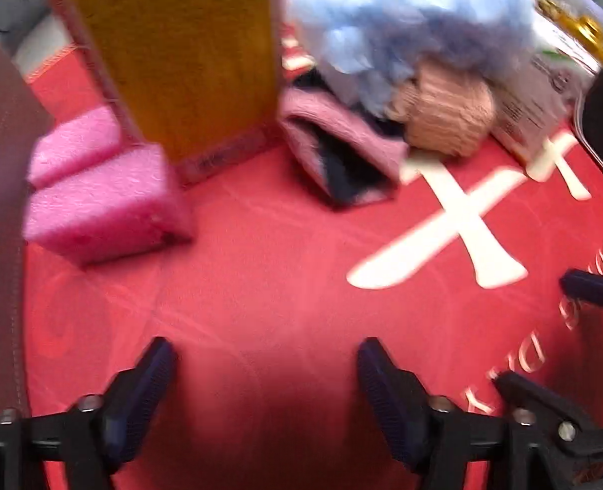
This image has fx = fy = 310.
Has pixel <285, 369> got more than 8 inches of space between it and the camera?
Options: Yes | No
No
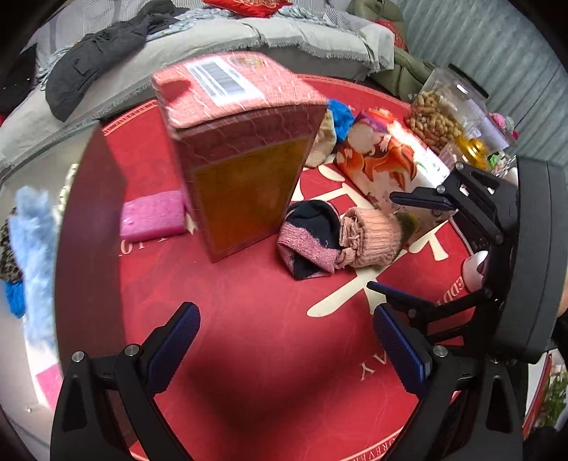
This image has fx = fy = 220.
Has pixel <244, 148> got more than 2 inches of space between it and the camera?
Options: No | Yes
Yes
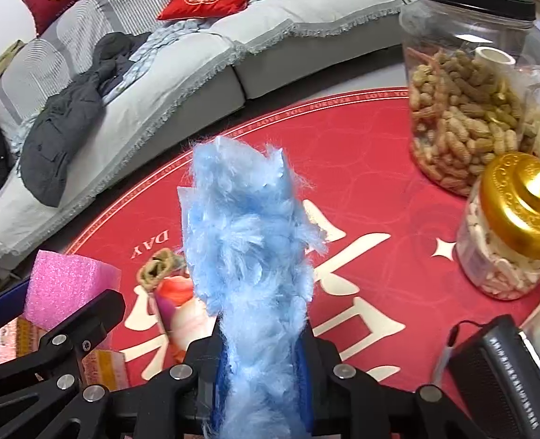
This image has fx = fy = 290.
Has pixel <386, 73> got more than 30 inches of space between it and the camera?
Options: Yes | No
Yes
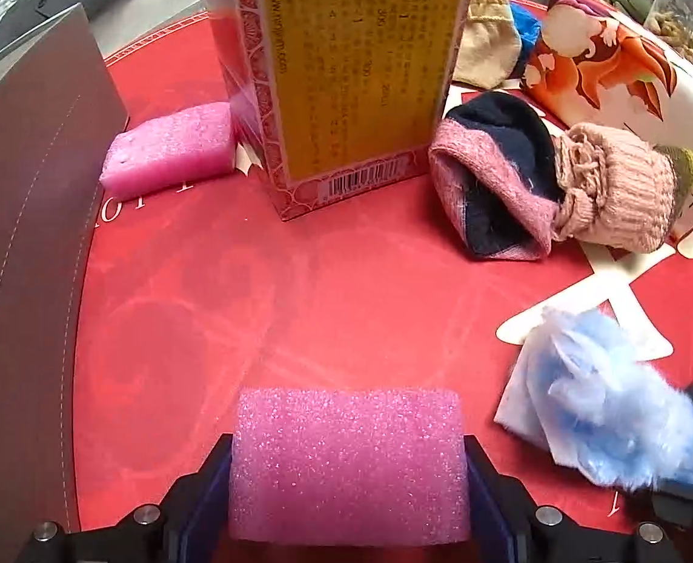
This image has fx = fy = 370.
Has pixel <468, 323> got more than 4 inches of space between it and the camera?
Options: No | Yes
Yes
